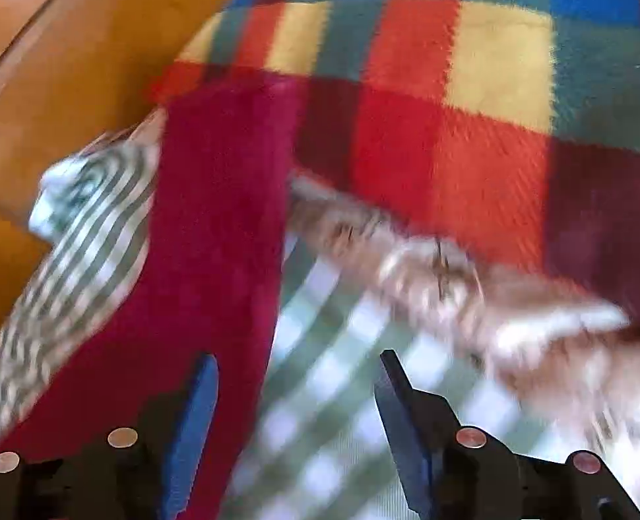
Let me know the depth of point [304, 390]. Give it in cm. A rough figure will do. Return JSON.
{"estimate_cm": 14}

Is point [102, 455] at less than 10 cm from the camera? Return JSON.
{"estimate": true}

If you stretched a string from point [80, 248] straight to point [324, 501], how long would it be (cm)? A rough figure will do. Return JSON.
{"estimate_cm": 24}

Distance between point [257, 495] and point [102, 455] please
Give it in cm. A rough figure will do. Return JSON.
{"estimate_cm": 8}

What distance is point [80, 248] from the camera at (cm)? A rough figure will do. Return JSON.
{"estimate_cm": 26}

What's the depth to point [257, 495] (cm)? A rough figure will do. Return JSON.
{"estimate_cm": 13}

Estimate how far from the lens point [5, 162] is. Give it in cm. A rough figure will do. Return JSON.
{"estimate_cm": 29}

